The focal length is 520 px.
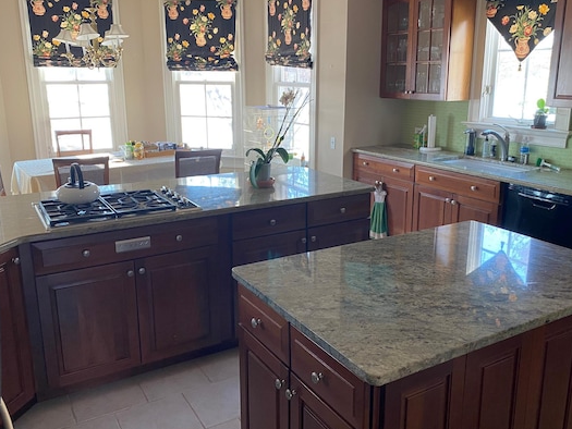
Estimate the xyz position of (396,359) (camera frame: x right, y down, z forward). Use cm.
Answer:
(28, 36, 131)

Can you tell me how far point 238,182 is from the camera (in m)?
3.35

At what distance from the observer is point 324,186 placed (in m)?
3.23

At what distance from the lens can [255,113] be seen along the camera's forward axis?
5.66 metres

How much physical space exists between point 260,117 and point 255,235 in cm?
294

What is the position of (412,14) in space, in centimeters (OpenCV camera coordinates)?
(111, -176, 453)

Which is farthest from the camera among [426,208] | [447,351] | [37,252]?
[426,208]

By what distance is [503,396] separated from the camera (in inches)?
62.9

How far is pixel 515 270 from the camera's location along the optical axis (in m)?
1.86

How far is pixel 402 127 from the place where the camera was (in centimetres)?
528

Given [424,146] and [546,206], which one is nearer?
[546,206]

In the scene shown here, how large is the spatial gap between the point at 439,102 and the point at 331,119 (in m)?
1.03

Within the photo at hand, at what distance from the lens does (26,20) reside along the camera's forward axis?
5.46 meters

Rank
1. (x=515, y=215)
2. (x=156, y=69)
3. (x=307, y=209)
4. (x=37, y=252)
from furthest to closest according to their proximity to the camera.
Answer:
(x=156, y=69), (x=515, y=215), (x=307, y=209), (x=37, y=252)

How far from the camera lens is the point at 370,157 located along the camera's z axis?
4837 millimetres

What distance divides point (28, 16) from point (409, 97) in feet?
13.3

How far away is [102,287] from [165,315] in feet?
1.20

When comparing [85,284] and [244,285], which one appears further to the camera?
[85,284]

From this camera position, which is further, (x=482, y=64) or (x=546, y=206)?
(x=482, y=64)

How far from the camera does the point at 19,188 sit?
4.68 meters

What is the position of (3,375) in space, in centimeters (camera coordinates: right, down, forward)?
(-124, 70, 230)

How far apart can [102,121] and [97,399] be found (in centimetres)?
415

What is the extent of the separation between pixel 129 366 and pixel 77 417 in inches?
12.8
